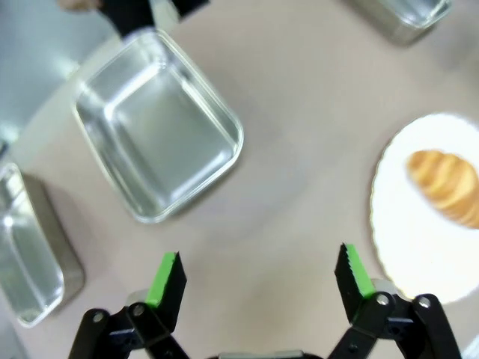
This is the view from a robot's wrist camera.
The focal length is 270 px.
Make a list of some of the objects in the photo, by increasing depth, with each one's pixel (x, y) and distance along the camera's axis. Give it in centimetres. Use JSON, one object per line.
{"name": "brown bread roll", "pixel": [450, 183], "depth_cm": 22.4}
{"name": "silver metal tray", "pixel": [403, 21], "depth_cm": 23.9}
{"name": "white plate", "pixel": [423, 251], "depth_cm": 24.8}
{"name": "silver metal tray", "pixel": [40, 270], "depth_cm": 28.8}
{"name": "silver metal tray", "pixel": [159, 132], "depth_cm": 29.5}

